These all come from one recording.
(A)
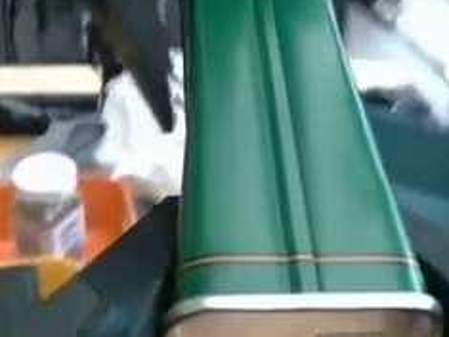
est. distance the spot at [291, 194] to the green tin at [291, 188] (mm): 1
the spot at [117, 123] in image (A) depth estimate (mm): 663
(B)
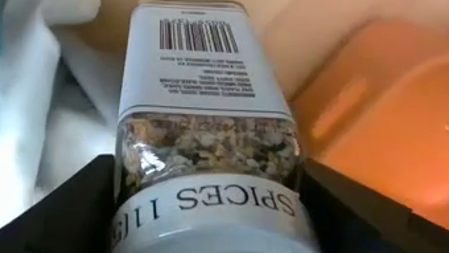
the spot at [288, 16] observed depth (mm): 212
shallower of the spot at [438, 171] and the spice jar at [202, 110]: spice jar at [202, 110]
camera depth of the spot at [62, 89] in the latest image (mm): 171
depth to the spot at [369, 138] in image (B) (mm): 262
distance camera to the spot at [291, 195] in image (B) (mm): 85
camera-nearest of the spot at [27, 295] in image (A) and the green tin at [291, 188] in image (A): green tin at [291, 188] in image (A)
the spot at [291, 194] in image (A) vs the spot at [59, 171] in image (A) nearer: spot at [291, 194] in image (A)
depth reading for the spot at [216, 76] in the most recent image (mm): 107
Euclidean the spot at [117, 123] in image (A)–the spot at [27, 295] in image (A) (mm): 302
